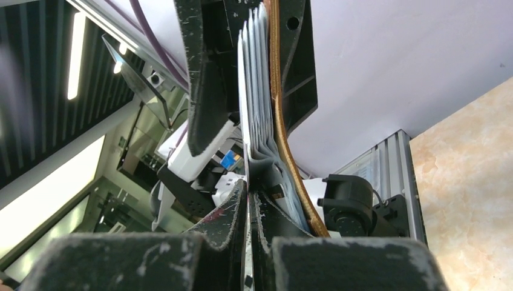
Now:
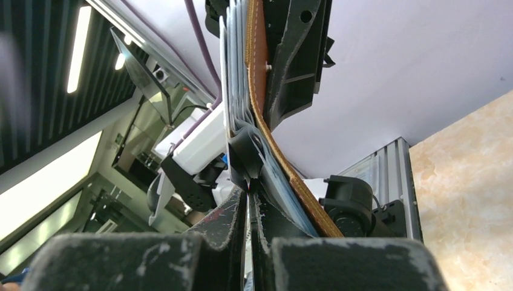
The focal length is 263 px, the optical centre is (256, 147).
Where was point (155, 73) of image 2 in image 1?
[150, 78]
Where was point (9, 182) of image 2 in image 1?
[17, 191]
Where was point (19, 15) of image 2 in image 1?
[15, 25]
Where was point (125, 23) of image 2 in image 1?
[118, 30]
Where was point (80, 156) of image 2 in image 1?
[85, 161]
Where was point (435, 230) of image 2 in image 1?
[438, 225]
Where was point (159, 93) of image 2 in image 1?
[155, 98]
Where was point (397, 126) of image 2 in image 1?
[396, 117]
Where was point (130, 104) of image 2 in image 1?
[131, 107]
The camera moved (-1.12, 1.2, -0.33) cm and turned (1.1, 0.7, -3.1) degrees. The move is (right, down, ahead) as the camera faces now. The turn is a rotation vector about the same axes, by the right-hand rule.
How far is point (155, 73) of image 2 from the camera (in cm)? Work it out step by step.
Same point in image 1: (150, 78)
Lens distortion: small
Without the rotation = (150, 78) rotated by (-1.1, -0.7, 3.1) degrees = (151, 77)
Parallax in x = 151 − 155 = -4 px, too small to triangulate
Depth ≈ 73.5 cm
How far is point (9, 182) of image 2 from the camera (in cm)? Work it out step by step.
Same point in image 1: (17, 191)
Lens distortion: small
Without the rotation = (17, 191) rotated by (-1.1, -0.7, 3.1) degrees = (8, 183)
Parallax in x = 8 − 9 = -1 px, too small to triangulate
Depth ≈ 324.1 cm
